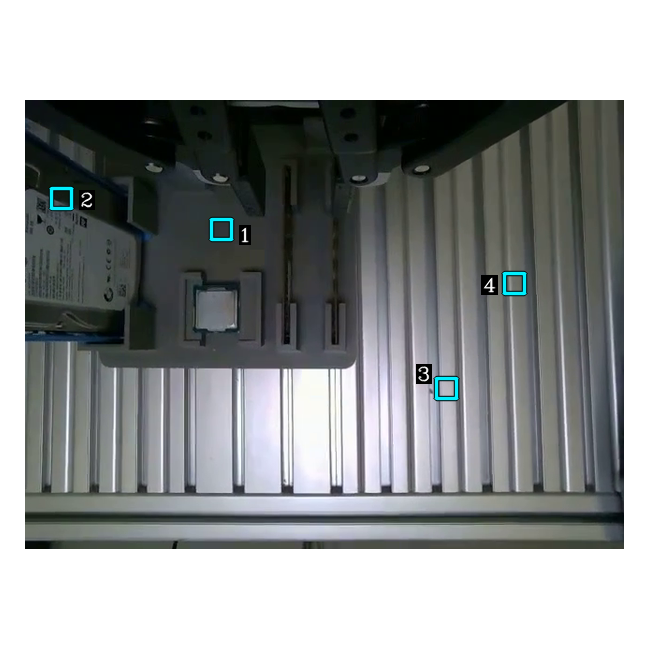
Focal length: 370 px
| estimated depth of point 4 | 296 mm |
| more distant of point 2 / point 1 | point 1 |
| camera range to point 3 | 294 mm |
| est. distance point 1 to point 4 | 240 mm |
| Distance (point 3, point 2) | 290 mm |
